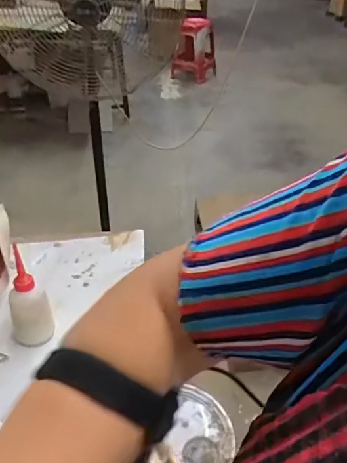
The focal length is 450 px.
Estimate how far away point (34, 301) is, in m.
0.67
